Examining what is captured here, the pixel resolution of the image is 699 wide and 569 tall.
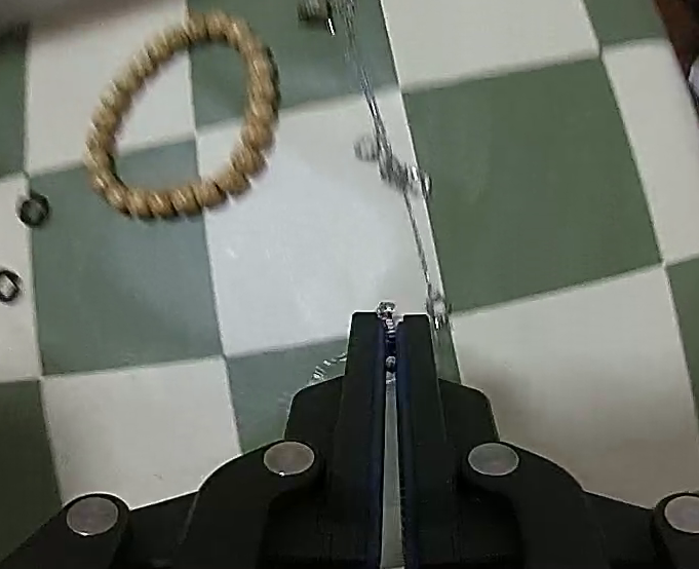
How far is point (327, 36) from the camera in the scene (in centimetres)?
21.6

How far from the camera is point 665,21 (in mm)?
636

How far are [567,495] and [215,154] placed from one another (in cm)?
17.6

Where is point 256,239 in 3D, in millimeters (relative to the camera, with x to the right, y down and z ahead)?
(-31, -15, 212)

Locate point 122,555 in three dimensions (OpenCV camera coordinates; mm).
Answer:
(-28, 34, 70)

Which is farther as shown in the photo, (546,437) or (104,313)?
(104,313)

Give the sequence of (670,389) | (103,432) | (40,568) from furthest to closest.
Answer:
1. (103,432)
2. (670,389)
3. (40,568)

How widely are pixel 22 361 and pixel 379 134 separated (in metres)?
0.159

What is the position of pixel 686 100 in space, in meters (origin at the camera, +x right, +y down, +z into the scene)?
(0.122, -0.063, 0.199)

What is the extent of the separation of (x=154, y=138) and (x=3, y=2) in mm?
96

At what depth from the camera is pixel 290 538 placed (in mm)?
76

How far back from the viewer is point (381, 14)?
21.4cm

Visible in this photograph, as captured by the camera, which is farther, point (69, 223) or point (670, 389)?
point (69, 223)

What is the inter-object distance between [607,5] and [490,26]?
0.154 feet

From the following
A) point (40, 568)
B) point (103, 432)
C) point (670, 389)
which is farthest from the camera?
point (103, 432)

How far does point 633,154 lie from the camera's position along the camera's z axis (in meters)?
0.198

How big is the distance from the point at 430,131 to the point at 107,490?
171mm

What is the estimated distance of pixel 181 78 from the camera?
222 mm

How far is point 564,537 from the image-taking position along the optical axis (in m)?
0.068

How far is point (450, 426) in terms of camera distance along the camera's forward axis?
0.094 metres

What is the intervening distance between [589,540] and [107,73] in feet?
0.755

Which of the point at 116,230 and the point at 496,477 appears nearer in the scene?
the point at 496,477

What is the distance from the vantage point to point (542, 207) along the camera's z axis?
20.0 centimetres
